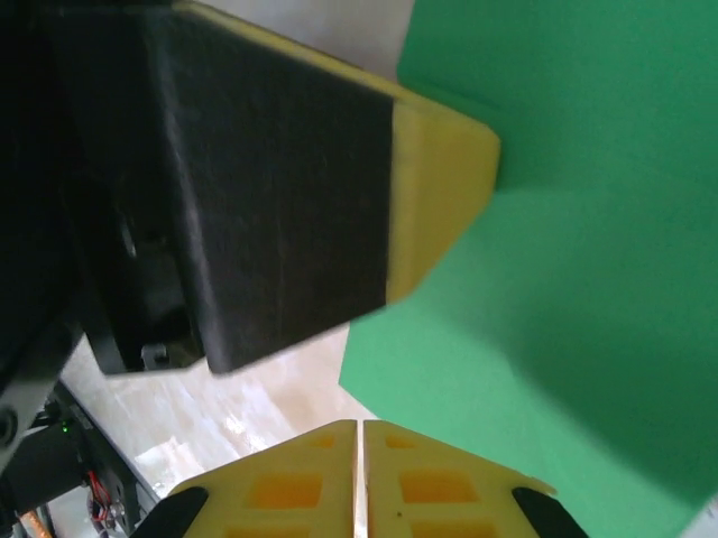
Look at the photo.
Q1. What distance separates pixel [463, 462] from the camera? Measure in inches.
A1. It's 2.8 inches away.

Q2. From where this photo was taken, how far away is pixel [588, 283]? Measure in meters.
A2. The camera is 0.092 meters from pixel [588, 283].

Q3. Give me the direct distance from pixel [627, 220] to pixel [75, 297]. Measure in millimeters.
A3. Approximately 101 millimeters.

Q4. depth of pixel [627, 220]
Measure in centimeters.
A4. Roughly 8.4 centimeters from the viewpoint.

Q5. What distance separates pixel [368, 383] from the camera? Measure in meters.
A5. Around 0.142 meters.

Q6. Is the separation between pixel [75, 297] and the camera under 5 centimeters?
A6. No

